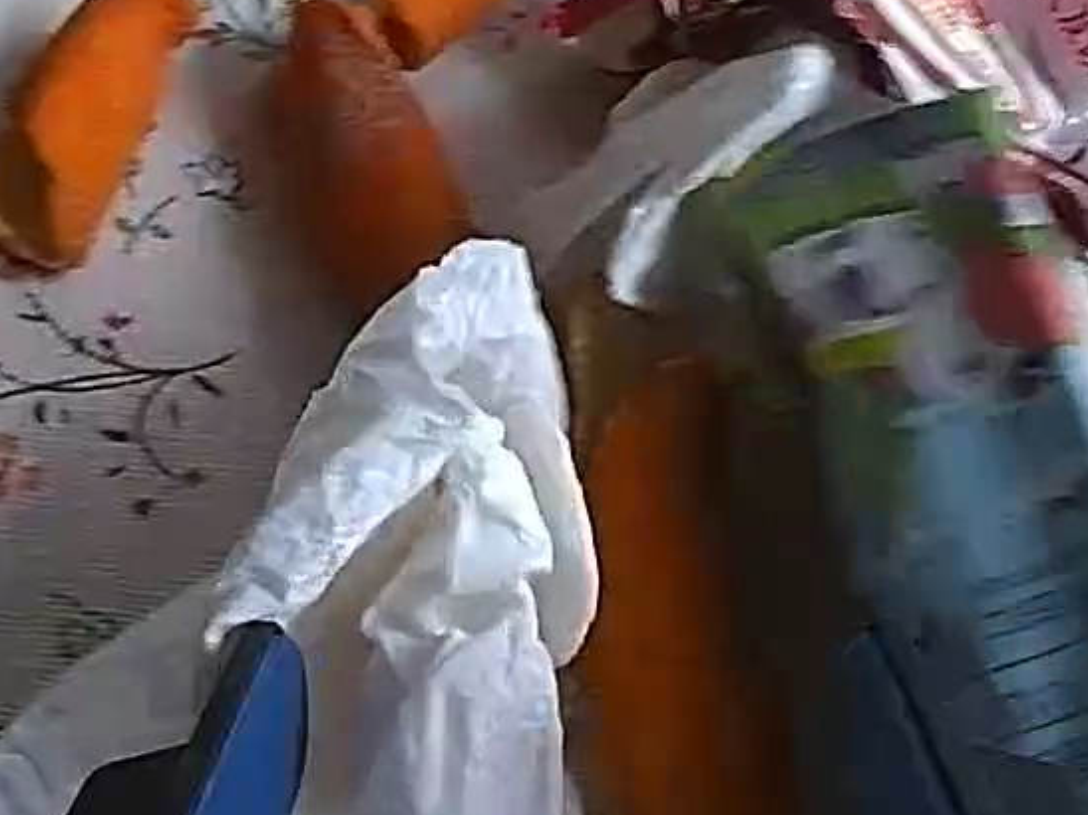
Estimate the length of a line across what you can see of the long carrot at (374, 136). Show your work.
Actual size ≈ 2.3 cm
Edges: (289, 178), (425, 112)
Apparent size = sqrt((425 - 289)^2 + (178 - 112)^2) = 151 px
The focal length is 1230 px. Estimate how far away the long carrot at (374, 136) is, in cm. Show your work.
Distance = focal length * actual size / apparent size = 1230 * 2.3 / 151 = 18.7 cm
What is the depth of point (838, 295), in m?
0.150
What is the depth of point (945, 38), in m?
0.189
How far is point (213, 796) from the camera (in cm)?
9.0
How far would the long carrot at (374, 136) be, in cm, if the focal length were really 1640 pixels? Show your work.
Distance = focal length * actual size / apparent size = 1640 * 2.3 / 151 = 25.0 cm
